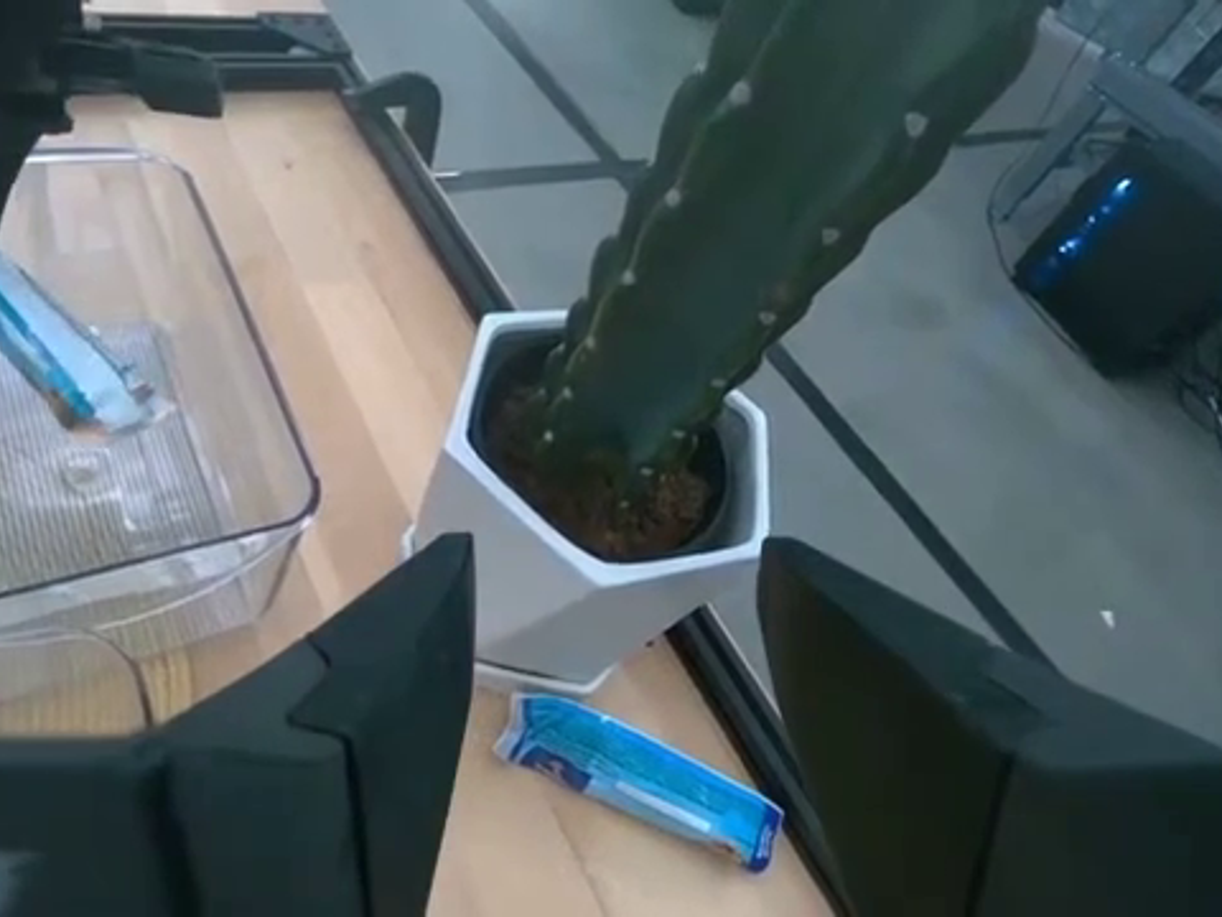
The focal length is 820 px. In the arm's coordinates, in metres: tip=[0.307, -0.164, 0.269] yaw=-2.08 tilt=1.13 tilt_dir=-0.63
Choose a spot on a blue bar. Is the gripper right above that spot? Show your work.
Blue bar: at (632, 780)
Going straight down, the gripper lands: below the image
Gap right in the image: about 0.100 m
Gap up in the image: about 0.080 m
Image right, in the arm's axes = (cos(yaw), sin(yaw)) = (cos(-2.08), sin(-2.08)) = (-0.487, -0.873)
Image up, in the arm's axes = (-sin(yaw), cos(yaw)) = (0.873, -0.487)
Move = gap right * image right + gap up * image up = 0.100 * (-0.487, -0.873) + 0.080 * (0.873, -0.487) = (0.021, -0.126) m
Goal = tip + move = (0.307, -0.164) + (0.021, -0.126) = (0.328, -0.290) m
Length of the move = sqrt(0.021^2 + (-0.126)^2) = 0.128 m
Lined up (within 0.02 m)? 0.128 >= 0.02, so no
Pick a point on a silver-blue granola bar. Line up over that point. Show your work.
Silver-blue granola bar: at (36, 332)
Going straight down, the gripper lands: below the image
Gap right in the image: about -0.164 m
Gap up in the image: about 0.175 m
Image right, in the arm's axes = (cos(yaw), sin(yaw)) = (cos(-2.08), sin(-2.08)) = (-0.487, -0.873)
Image up, in the arm's axes = (-sin(yaw), cos(yaw)) = (0.873, -0.487)
Move = gap right * image right + gap up * image up = -0.164 * (-0.487, -0.873) + 0.175 * (0.873, -0.487) = (0.233, 0.058) m
Goal = tip + move = (0.307, -0.164) + (0.233, 0.058) = (0.540, -0.106) m
Length of the move = sqrt(0.233^2 + 0.058^2) = 0.240 m
Lined up before the move (within 0.02 m)? 0.240 >= 0.02, so no
